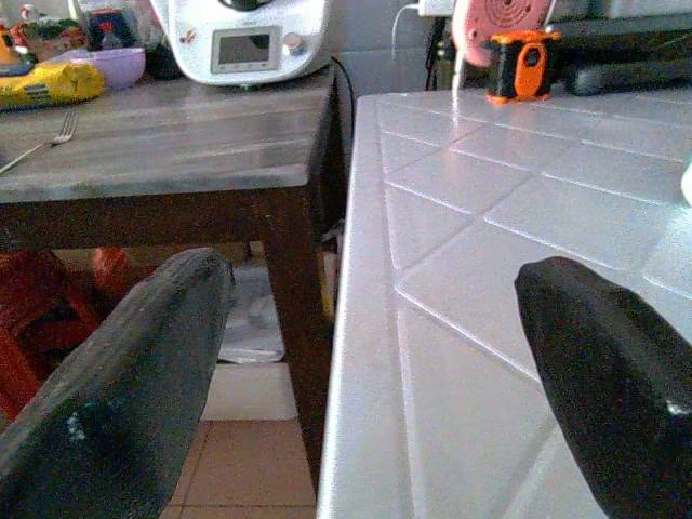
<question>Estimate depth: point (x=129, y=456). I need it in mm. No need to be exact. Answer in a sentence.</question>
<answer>From where the picture was taken, point (x=129, y=456) is about 61 millimeters away.</answer>
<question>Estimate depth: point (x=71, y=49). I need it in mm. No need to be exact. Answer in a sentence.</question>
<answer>From where the picture was taken, point (x=71, y=49) is about 871 millimeters away.</answer>
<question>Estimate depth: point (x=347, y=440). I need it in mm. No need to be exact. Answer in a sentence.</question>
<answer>From where the picture was taken, point (x=347, y=440) is about 165 millimeters away.</answer>
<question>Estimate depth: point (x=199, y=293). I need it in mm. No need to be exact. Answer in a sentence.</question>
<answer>From where the picture was taken, point (x=199, y=293) is about 83 millimeters away.</answer>
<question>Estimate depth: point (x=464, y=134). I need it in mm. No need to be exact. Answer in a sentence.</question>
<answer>From where the picture was taken, point (x=464, y=134) is about 457 millimeters away.</answer>
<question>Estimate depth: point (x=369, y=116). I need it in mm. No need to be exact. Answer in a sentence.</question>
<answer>From where the picture was taken, point (x=369, y=116) is about 549 millimeters away.</answer>
